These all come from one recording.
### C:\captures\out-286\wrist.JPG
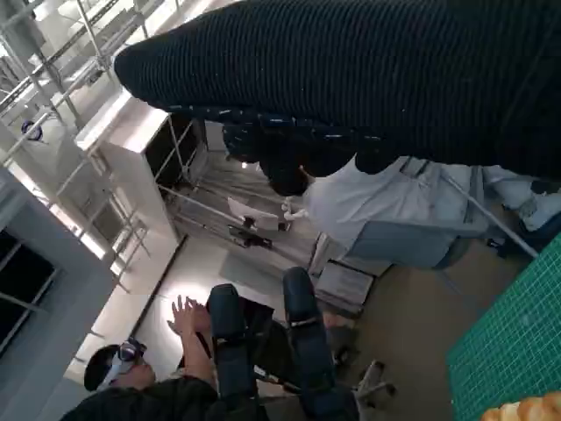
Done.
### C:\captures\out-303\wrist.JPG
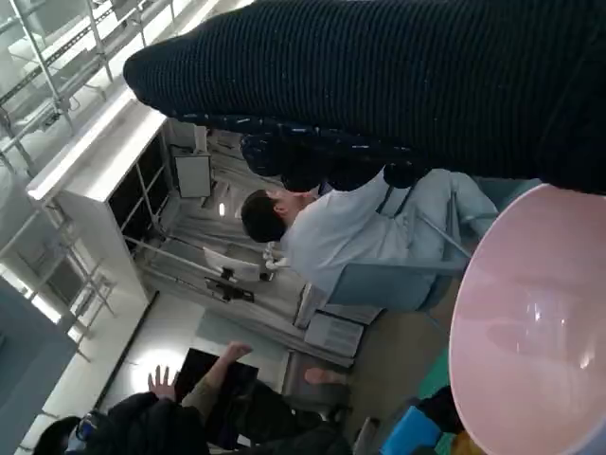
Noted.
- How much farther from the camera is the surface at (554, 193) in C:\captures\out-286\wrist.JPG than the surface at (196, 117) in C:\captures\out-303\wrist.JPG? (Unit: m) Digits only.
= 1.24
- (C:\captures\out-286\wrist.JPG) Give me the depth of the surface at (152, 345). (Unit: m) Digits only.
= 4.10
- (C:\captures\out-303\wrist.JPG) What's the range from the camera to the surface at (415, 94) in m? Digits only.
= 0.07
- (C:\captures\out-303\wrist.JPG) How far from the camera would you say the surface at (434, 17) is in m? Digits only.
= 0.07
